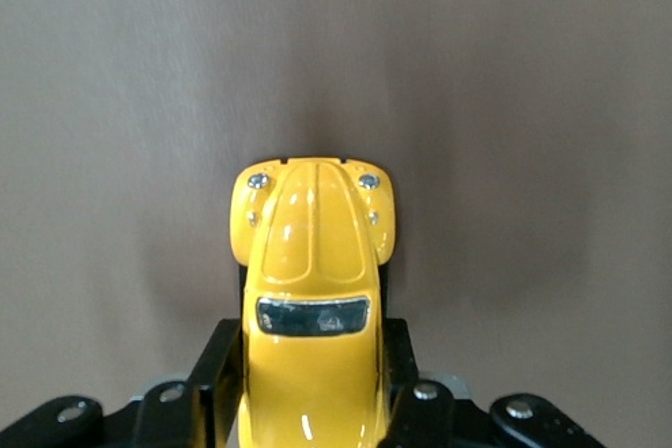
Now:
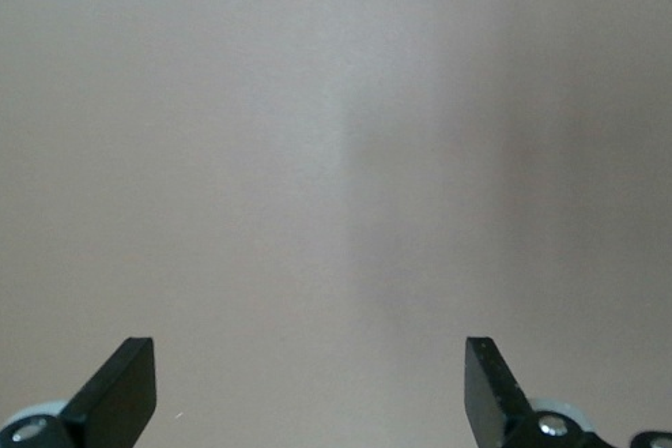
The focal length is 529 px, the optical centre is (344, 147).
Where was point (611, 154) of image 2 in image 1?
[524, 218]
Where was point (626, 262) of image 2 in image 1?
[559, 392]
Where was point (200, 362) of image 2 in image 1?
out of view
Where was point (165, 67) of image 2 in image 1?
out of view
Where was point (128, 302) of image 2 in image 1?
out of view
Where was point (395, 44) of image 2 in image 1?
[111, 42]
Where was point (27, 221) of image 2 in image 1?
out of view
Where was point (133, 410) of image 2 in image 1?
on the gripper
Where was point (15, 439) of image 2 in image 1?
on the gripper
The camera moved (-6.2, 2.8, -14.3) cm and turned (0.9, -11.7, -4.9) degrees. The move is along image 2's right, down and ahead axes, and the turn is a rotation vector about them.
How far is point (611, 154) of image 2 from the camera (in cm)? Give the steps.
Same point in image 1: (524, 218)
Lens distortion: small
Corrected for the turn = (524, 218) rotated by (-0.9, 11.7, 4.9) degrees = (648, 255)
Shift in y = 255 - 154 = 101 px
Pixels from centre = 255 - 147 = 108 px
Depth = (focal length × move down - pixels from centre × move ahead) / shift = (529 × 2.8 - 108 × (-14.3)) / 101 = (1481.2 - (-1544.4)) / 101 = 3025.6 / 101 = 30.0 cm
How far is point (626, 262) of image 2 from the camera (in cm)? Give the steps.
Same point in image 1: (559, 392)
Lens distortion: small
Corrected for the turn = (559, 392) rotated by (-0.9, 11.7, 4.9) degrees = (675, 455)
Shift in y = 455 - 262 = 193 px
Pixels from centre = 455 - 147 = 308 px
Depth = (focal length × move down - pixels from centre × move ahead) / shift = (529 × 2.8 - 308 × (-14.3)) / 193 = (1481.2 - (-4404.4)) / 193 = 5885.6 / 193 = 30.5 cm
